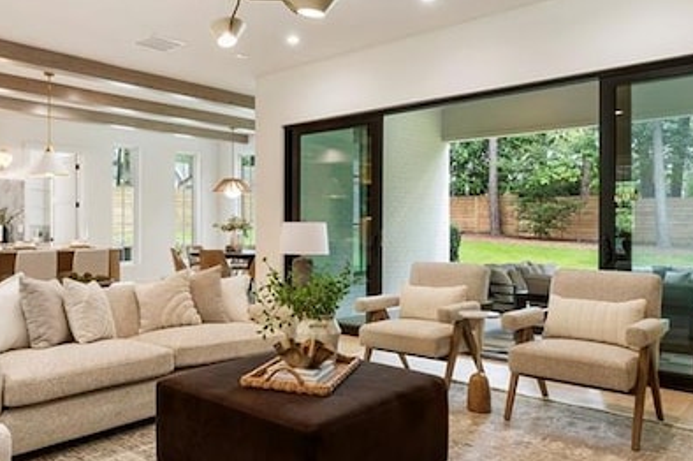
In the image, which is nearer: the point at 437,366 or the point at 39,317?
the point at 39,317

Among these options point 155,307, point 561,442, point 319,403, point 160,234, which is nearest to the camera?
point 319,403

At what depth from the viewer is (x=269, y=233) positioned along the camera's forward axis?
731 centimetres

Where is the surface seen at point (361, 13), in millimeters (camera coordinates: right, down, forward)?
(112, -1889, 5498)

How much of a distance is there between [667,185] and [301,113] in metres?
3.86

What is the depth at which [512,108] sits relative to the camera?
8.03m

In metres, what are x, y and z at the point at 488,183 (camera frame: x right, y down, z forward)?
(2.43, -0.78, 10.80)

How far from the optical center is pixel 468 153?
11.0 meters

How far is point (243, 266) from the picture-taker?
9286mm

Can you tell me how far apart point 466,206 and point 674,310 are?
6279 millimetres

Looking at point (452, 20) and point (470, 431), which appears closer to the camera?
point (470, 431)

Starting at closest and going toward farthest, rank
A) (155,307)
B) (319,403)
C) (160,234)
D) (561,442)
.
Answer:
(319,403) < (561,442) < (155,307) < (160,234)

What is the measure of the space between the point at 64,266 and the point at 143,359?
12.8 feet

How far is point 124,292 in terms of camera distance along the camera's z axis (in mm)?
4057

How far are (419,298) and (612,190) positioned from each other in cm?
171

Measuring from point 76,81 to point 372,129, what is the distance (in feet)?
13.4

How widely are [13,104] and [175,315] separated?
19.3 feet

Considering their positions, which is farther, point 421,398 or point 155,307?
point 155,307

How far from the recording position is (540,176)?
34.1 ft

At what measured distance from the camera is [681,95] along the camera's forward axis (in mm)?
4694

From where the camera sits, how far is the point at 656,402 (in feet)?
12.4

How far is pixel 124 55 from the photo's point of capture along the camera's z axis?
6577 mm

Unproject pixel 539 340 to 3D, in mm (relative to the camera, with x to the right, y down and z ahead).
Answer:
(1251, 729, 3996)
